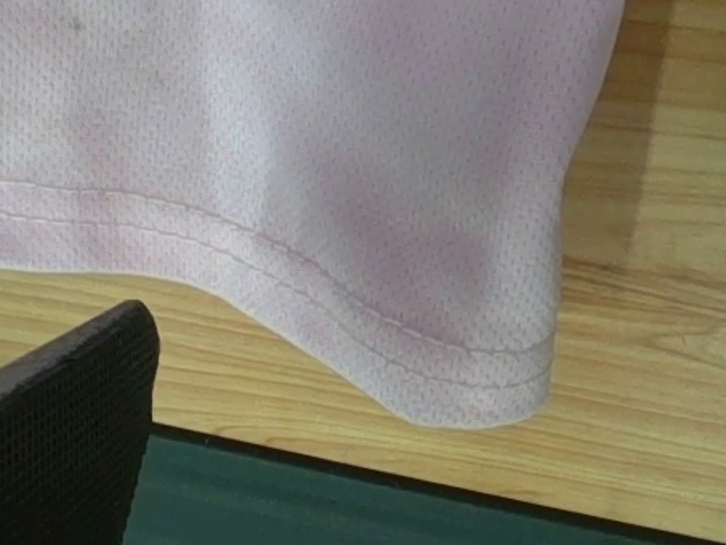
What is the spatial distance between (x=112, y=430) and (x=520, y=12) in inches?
3.08

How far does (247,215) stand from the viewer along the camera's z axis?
0.592 feet

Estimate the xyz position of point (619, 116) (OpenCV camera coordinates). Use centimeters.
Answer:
(4.1, -2.5, 16.1)

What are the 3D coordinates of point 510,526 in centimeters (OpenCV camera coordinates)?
(3.3, 5.6, 23.0)

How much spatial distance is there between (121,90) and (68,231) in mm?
32

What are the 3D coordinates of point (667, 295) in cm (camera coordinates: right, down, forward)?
(5.4, 0.4, 18.0)

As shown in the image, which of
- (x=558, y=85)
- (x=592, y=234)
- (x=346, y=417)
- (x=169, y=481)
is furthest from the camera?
(x=169, y=481)

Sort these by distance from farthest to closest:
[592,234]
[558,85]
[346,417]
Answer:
[346,417], [592,234], [558,85]

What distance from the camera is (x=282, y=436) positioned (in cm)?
23.7

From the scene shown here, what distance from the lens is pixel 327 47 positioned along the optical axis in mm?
157

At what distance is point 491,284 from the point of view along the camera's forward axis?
166 millimetres

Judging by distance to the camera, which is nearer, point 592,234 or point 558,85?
point 558,85

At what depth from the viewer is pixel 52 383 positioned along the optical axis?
0.383 ft

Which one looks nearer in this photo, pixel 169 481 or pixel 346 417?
pixel 346 417

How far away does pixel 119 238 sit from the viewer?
7.74 inches

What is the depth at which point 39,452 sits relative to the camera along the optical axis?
113mm

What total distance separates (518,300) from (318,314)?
0.117ft

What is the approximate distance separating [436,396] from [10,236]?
0.087 meters

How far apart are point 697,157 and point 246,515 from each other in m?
0.146

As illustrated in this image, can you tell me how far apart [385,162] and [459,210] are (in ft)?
0.046

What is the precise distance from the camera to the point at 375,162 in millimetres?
164

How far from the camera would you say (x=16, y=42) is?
180 mm

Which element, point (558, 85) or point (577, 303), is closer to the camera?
point (558, 85)
